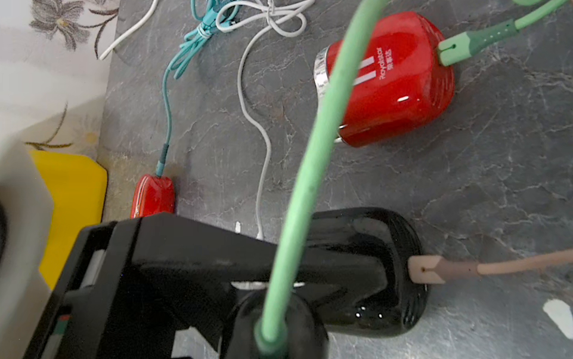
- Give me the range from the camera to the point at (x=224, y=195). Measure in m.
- 0.348 m.
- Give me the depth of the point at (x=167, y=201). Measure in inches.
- 16.2 in.
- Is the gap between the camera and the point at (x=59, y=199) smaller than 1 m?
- Yes.
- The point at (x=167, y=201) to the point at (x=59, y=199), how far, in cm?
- 26.1 cm.
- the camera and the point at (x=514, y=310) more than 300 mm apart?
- No.
